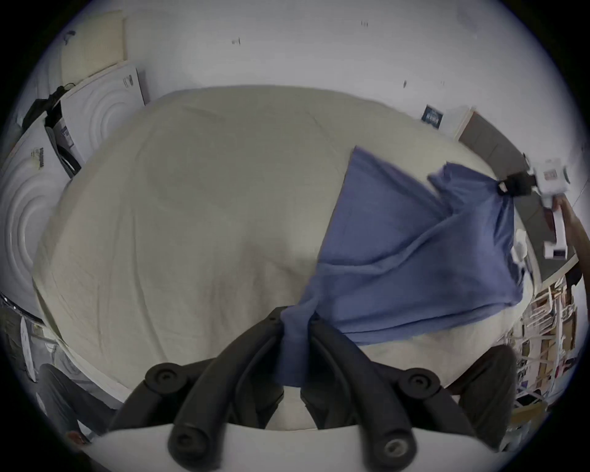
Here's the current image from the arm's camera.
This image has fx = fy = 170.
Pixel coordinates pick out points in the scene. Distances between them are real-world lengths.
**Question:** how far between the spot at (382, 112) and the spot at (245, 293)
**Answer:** approx 88.0 cm

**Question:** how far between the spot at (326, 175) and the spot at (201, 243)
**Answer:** approx 20.2 cm

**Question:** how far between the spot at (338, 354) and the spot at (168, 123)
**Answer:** approx 61.0 cm

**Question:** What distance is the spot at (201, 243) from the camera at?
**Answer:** Approximately 18.2 cm.

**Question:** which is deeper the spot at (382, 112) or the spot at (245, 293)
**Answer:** The spot at (382, 112), it's more distant.

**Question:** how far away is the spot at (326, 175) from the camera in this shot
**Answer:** Roughly 25.9 cm.

